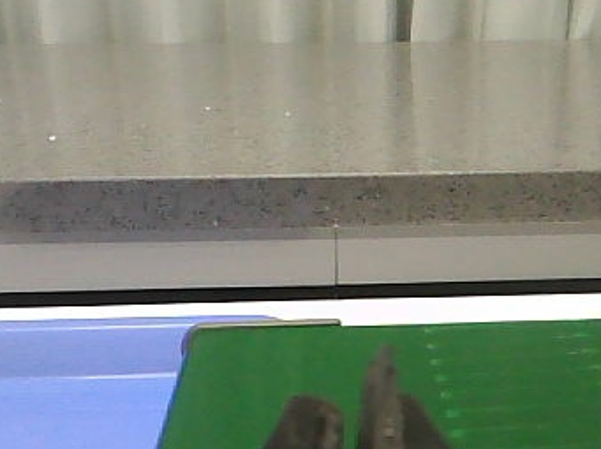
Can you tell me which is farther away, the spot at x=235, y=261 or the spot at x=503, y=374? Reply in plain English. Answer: The spot at x=235, y=261 is deeper.
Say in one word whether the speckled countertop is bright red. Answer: Grey
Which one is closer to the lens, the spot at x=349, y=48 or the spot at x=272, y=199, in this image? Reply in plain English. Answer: The spot at x=272, y=199 is closer to the camera.
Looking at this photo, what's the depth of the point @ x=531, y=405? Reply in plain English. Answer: Approximately 36.6 cm.
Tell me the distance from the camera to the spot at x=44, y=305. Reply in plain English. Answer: It's about 65.2 cm away.
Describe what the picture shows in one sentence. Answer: A dark, blurry gripper is in front of a green surface with a blue area to its left, and behind them is a speckled grey-brown countertop with a pale, curtain-like backdrop.
